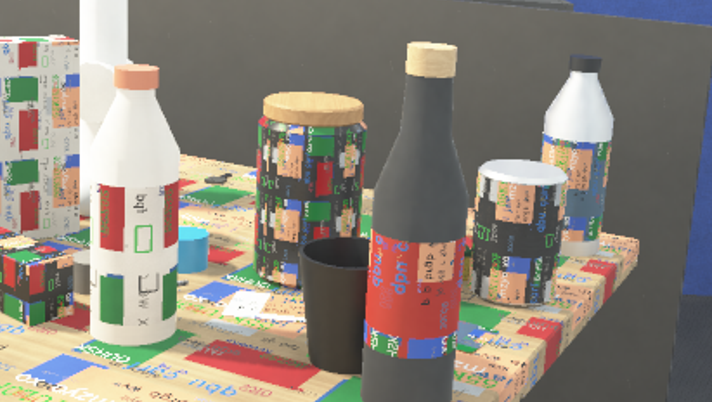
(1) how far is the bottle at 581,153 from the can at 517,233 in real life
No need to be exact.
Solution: approximately 7in
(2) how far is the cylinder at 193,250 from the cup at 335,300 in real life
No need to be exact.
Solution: approximately 9in
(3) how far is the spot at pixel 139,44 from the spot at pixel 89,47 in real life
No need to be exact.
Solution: approximately 24in
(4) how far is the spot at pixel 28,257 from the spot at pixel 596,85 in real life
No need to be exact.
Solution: approximately 21in
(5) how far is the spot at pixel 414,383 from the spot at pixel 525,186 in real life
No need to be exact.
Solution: approximately 9in
